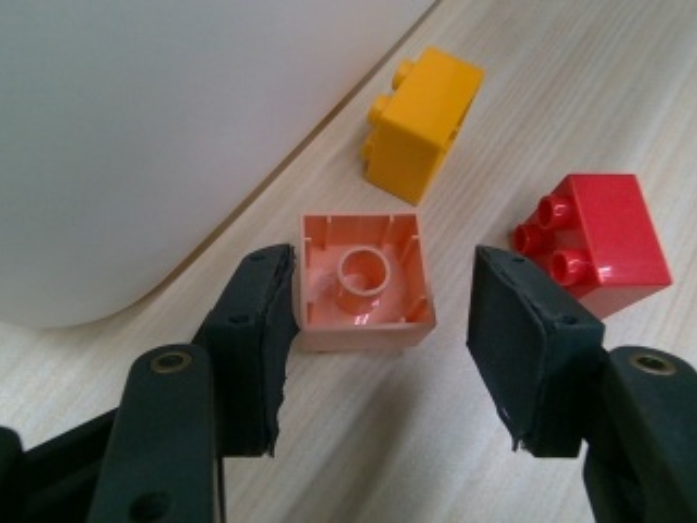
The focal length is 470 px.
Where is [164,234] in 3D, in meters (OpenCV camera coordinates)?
(-0.042, -0.006, 0.108)

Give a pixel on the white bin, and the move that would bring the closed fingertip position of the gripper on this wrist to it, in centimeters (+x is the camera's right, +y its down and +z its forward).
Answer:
(101,140), offset (-4.6, -2.6, -4.2)

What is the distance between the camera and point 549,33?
190 millimetres

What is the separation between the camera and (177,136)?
0.089 metres

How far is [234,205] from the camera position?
0.132m

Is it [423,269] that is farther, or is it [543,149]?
[543,149]

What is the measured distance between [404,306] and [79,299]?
7.6 centimetres

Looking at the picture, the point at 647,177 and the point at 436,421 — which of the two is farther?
the point at 647,177

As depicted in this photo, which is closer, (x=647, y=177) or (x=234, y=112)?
(x=234, y=112)

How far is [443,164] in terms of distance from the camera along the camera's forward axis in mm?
159

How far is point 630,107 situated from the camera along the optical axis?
17.8cm

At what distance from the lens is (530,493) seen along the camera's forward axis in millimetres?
120

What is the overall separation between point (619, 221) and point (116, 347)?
13.4cm

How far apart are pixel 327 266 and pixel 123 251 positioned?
1.81 inches

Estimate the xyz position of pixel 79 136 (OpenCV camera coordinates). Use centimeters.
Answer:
(-3.9, -1.8, 6.8)

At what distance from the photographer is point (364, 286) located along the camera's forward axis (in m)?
0.118

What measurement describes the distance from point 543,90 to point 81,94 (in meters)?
0.163

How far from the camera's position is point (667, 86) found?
184 millimetres

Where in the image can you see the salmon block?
[364,286]
